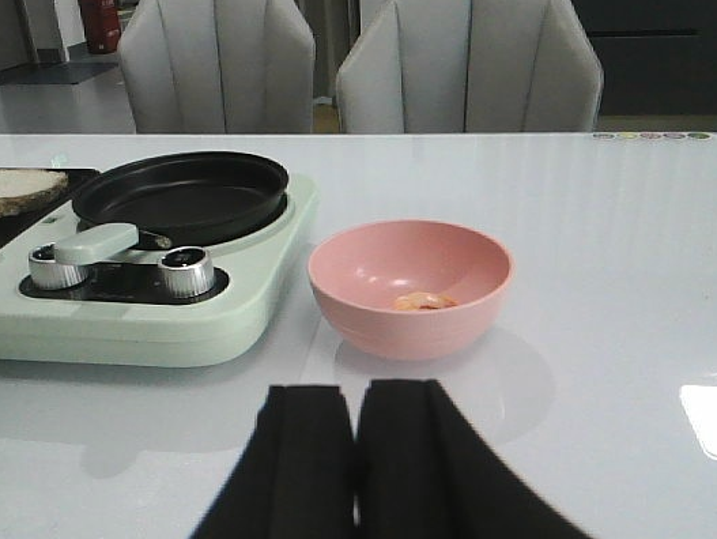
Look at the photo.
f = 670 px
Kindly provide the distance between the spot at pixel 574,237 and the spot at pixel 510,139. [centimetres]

29.4

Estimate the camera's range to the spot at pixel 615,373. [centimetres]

41.9

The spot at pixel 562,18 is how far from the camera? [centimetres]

118.9

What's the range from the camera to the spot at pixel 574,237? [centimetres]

59.2

